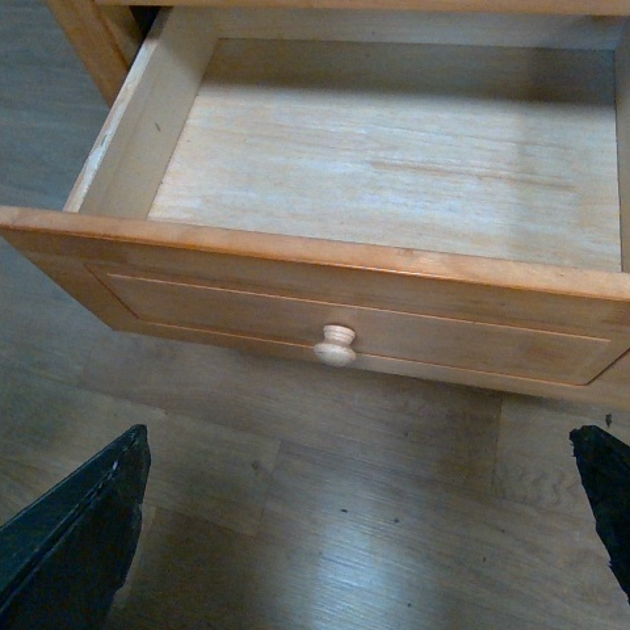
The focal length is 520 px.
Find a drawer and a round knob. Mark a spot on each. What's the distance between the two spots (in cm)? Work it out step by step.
Drawer: pixel (389, 172), depth ≈ 38.3 cm
Round knob: pixel (336, 345), depth ≈ 29.2 cm
Gap in the image plane ≈ 13.0 cm
Depth gap = 38.3 − 29.2 = 9.1 cm
Total distance = √(gap in the image plane² + depth gap²) = √(13.0² + 9.1²) = 15.9 cm
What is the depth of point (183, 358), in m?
0.671
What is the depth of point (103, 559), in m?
0.081
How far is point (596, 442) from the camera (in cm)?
9.3
